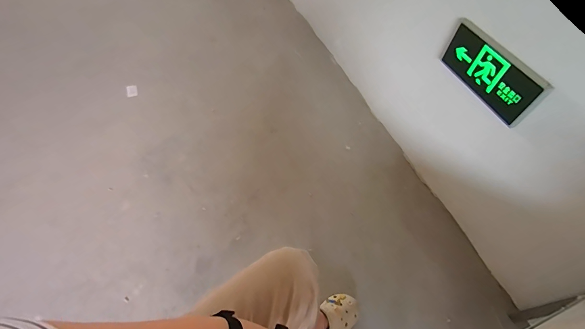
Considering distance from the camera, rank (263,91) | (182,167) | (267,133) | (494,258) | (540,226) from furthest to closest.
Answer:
(263,91) > (267,133) > (182,167) > (494,258) > (540,226)

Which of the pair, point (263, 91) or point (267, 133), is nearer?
point (267, 133)

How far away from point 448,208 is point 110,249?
4.349 ft

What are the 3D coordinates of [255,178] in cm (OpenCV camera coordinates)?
(-16.3, 6.3, 126.4)

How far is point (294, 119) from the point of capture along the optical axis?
1.478m

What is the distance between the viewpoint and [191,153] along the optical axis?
4.327 ft

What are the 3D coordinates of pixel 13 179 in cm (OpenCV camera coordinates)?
(-120.9, 6.4, 125.3)

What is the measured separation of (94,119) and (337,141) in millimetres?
1244

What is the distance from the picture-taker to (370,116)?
1.462m

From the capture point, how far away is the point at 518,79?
0.771 meters

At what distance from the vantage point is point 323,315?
2.705 ft

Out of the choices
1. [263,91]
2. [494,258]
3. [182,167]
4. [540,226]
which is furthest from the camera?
[263,91]

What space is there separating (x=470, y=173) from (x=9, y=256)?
180.6 centimetres

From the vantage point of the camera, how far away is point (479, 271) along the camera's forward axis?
3.380ft

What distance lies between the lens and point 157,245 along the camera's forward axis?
3.319ft

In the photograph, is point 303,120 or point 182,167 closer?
point 182,167

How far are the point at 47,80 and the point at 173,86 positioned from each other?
646 mm

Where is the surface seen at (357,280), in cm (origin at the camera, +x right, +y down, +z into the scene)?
(23.4, 42.0, 104.5)

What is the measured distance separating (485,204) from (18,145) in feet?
6.695

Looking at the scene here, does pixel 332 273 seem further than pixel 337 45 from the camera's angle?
No

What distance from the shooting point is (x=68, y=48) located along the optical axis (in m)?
1.696

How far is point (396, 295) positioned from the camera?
101.3 cm

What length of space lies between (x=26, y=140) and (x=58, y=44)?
2.297ft
